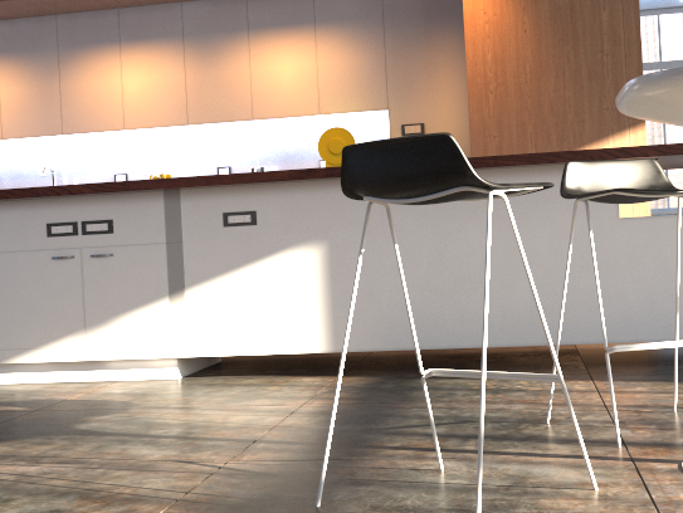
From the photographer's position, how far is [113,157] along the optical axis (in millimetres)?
8361

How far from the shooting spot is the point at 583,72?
703 centimetres

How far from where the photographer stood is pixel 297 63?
7.88 meters

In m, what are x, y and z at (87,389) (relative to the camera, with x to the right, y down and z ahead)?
(-1.18, 0.61, 5.11)

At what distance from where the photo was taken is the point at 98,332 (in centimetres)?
536

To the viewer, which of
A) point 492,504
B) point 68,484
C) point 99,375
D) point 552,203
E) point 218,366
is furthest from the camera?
point 218,366

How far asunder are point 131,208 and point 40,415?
1341 millimetres

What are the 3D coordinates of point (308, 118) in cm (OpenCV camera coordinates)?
(-24, -101, 812)

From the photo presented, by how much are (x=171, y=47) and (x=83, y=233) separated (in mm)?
3017

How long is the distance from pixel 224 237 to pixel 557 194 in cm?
155

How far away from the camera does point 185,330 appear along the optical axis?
5.29 meters

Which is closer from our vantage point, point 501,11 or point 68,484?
point 68,484

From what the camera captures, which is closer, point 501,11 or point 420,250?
point 420,250

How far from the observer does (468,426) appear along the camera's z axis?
11.8 ft

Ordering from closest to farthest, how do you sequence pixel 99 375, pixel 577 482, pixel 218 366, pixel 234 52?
pixel 577 482 → pixel 99 375 → pixel 218 366 → pixel 234 52

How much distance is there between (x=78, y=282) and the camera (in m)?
5.37

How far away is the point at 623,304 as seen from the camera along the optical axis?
497 centimetres

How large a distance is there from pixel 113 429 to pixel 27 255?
5.99 ft

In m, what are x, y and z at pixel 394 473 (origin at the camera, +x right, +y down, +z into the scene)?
(0.14, 0.56, 2.91)

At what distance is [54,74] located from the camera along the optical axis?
322 inches

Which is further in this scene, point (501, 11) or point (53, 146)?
point (53, 146)

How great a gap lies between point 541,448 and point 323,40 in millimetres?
5166

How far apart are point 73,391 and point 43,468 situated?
188 cm
